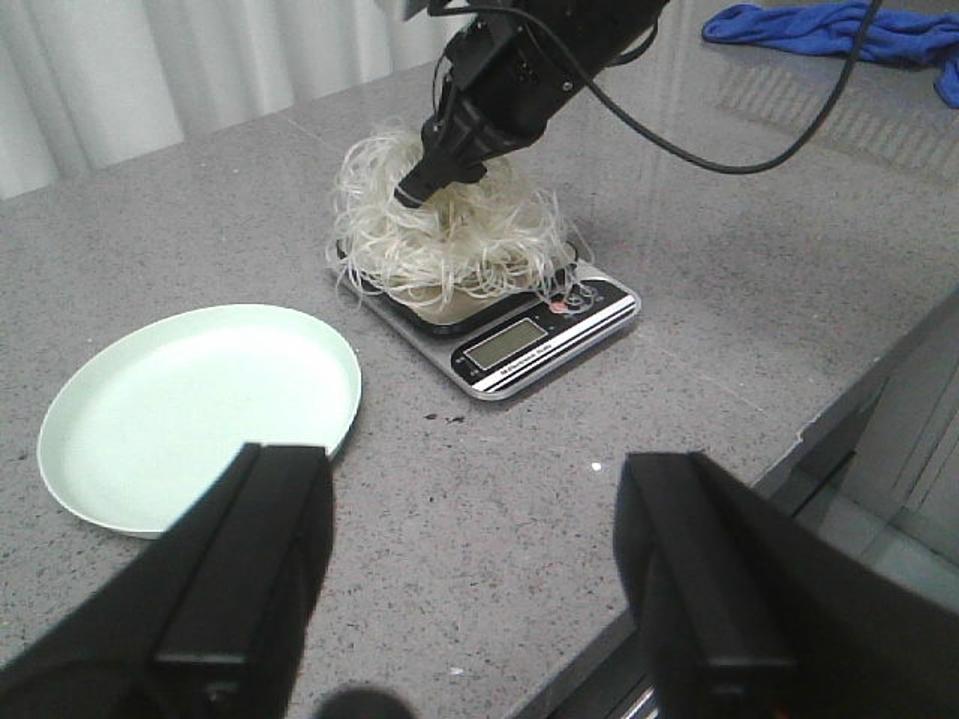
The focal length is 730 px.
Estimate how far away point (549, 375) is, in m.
0.48
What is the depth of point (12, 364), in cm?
50.1
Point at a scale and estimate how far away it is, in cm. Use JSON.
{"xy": [507, 345], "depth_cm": 46.8}
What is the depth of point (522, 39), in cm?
38.8
